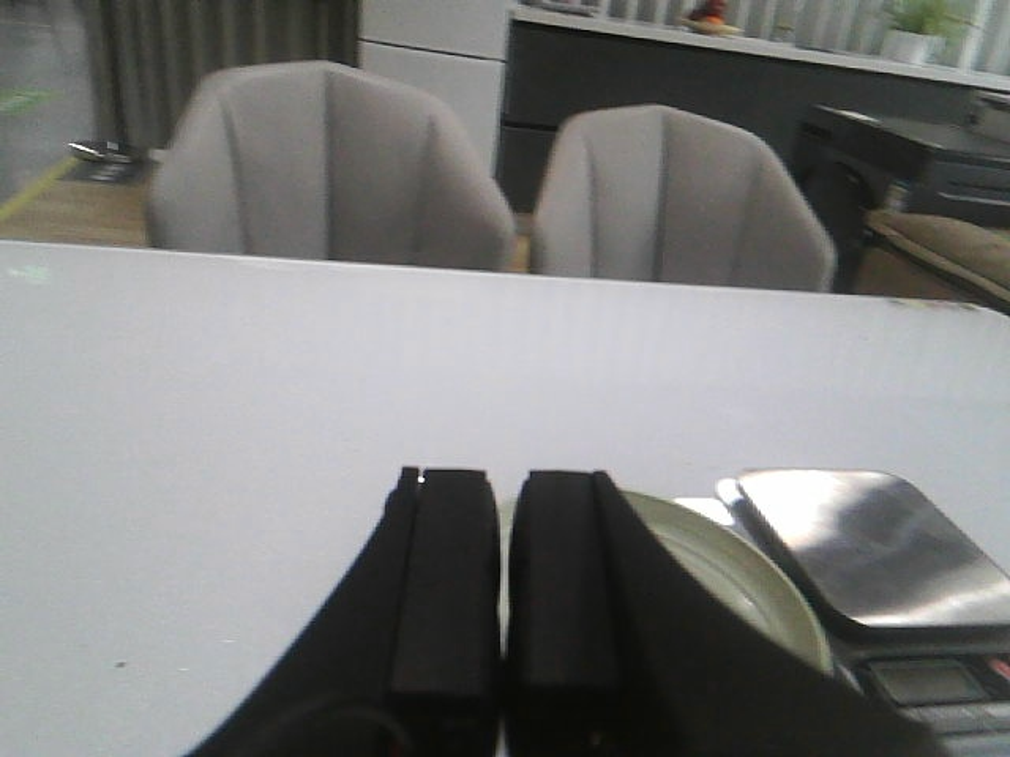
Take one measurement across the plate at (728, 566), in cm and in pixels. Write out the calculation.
Physical size: about 14.1 cm
Edge pixels: (637, 492), (829, 649)
Size in pixels = sqrt((829 - 637)^2 + (649 - 492)^2) = 248 px
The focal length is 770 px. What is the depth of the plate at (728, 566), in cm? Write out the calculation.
Depth = focal length * physical size / size in pixels = 770 * 14.1 / 248 = 43.8 cm
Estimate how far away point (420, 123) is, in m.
1.118
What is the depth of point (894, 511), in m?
0.514
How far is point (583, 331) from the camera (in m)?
0.804
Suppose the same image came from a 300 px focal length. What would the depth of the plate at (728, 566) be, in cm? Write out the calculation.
Depth = focal length * physical size / size in pixels = 300 * 14.1 / 248 = 17.1 cm
